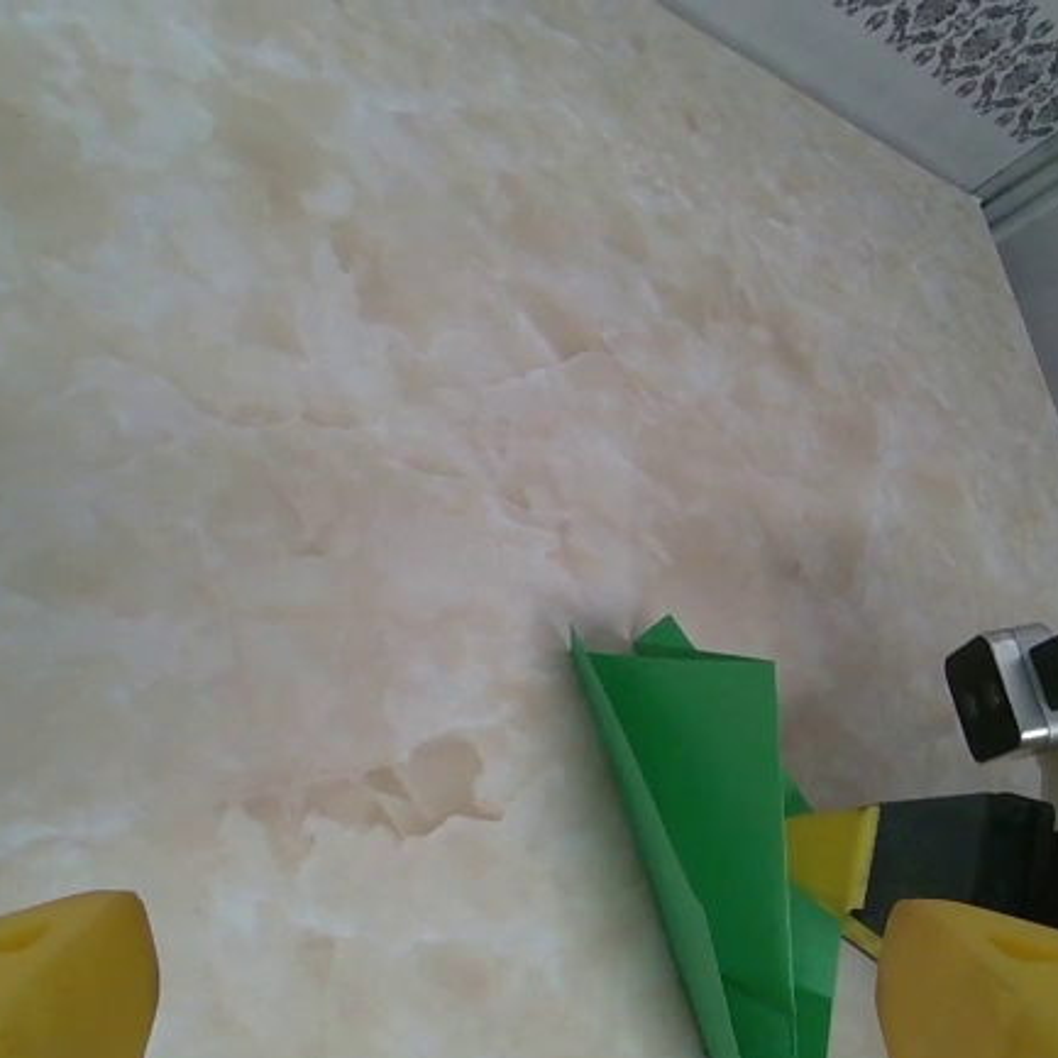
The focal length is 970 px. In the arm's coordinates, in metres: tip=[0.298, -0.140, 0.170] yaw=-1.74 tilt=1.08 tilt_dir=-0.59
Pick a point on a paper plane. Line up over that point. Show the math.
Paper plane: at (709, 809)
Where the gripper would land: (67, 1017)
Gap right in the picture ≈ 0.163 m
Gap up in the picture ≈ 0.064 m
Picture right, in the arm's axes = (cos(yaw), sin(yaw)) = (cos(-1.74), sin(-1.74)) = (-0.168, -0.986)
Picture up, in the arm's axes = (-sin(yaw), cos(yaw)) = (0.986, -0.168)
Move = gap right × picture right + gap up × picture up = 0.163 × (-0.168, -0.986) + 0.064 × (0.986, -0.168) = (0.036, -0.171) m
Target = tip + move = (0.298, -0.140) + (0.036, -0.171) = (0.334, -0.311) m
Distance to move = √(0.036² + (-0.171)²) = 0.175 m
Lined up to begin with (within 0.02 m)? 0.175 ≥ 0.02, so no
